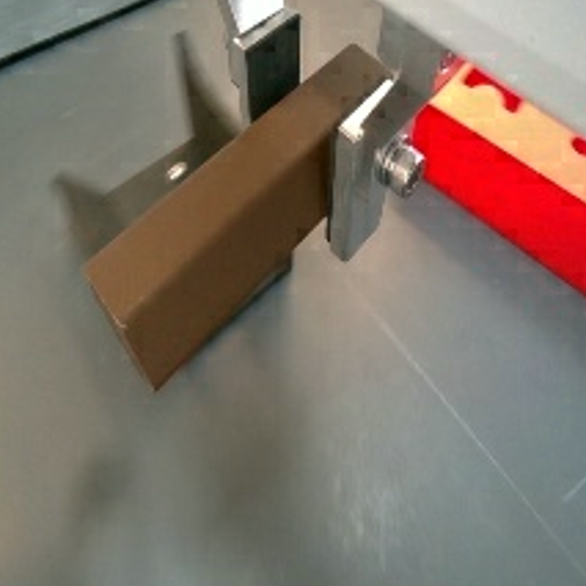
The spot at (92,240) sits 24.9 centimeters from the camera.
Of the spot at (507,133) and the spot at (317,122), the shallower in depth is the spot at (317,122).
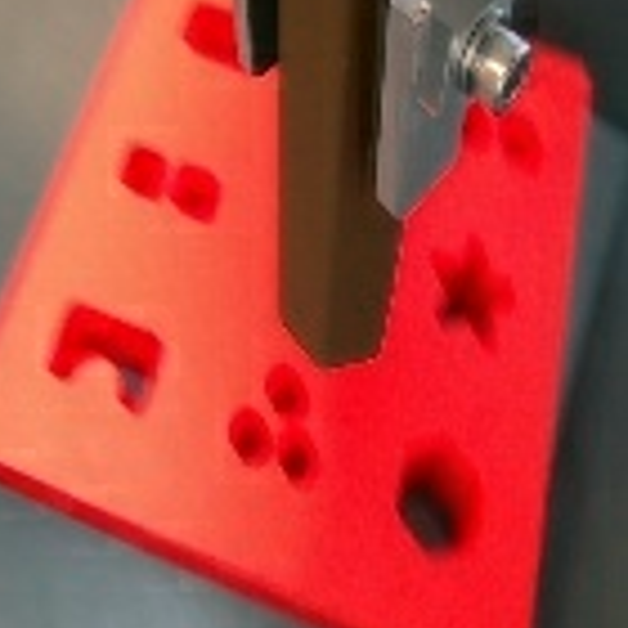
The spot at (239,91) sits 33.5 centimeters from the camera.
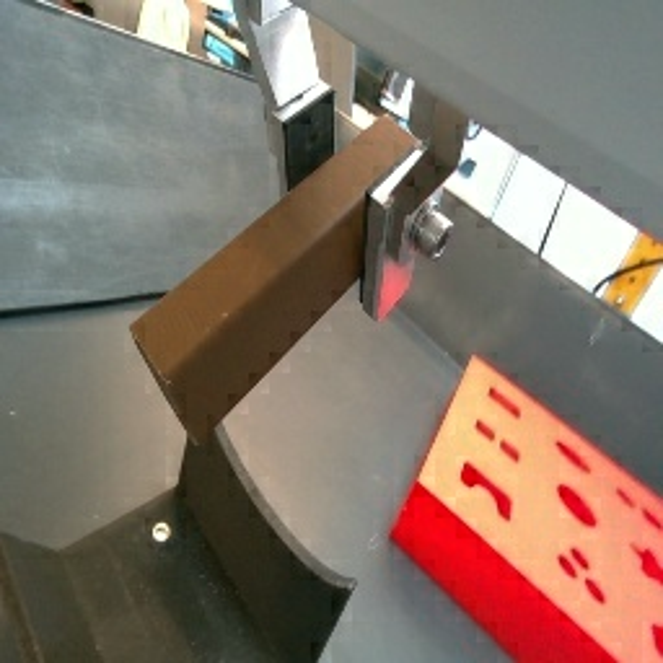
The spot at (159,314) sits 10.8 centimeters from the camera.
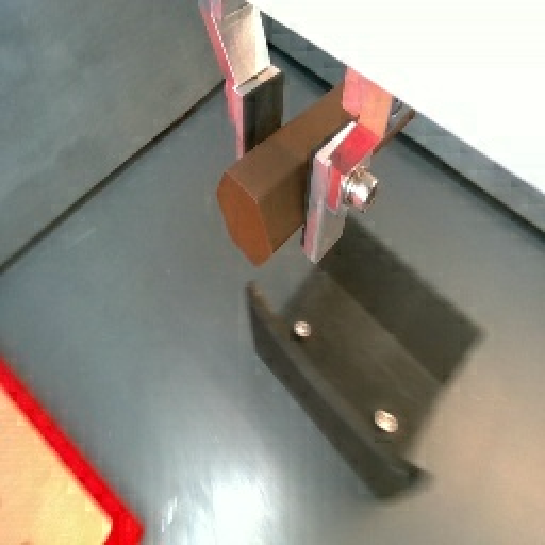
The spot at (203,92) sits 37.7 centimeters from the camera.
